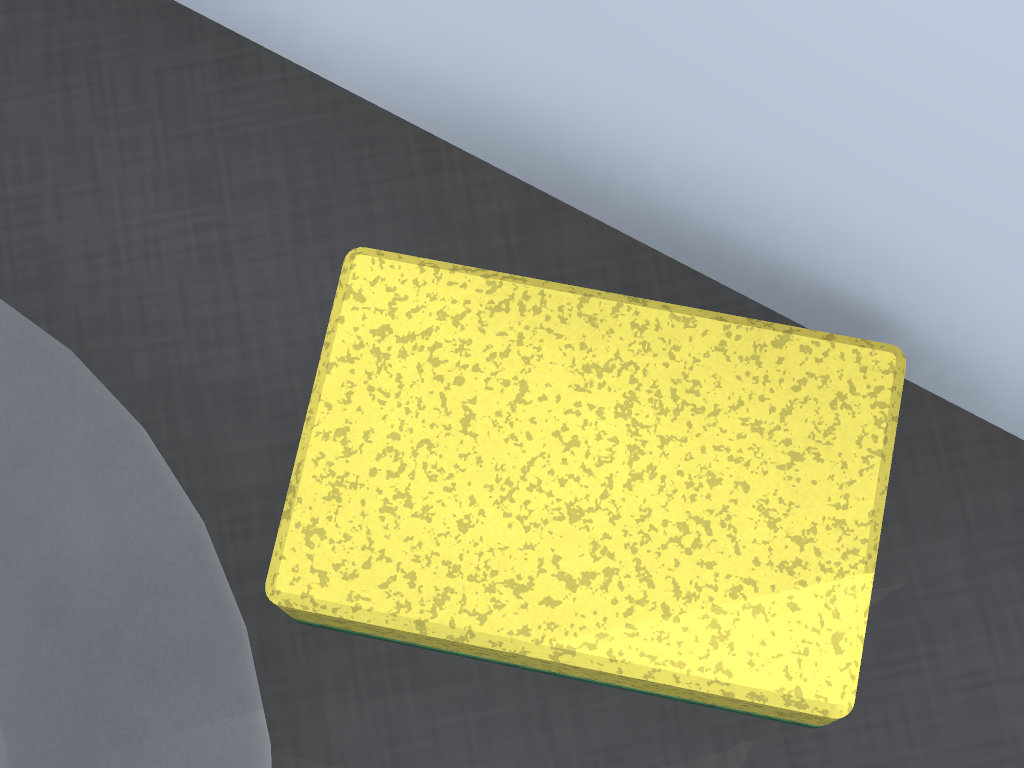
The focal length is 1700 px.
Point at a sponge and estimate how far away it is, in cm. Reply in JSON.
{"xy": [592, 487], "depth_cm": 26.9}
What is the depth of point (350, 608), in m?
0.27
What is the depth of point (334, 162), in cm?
31.5
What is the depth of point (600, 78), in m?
0.25
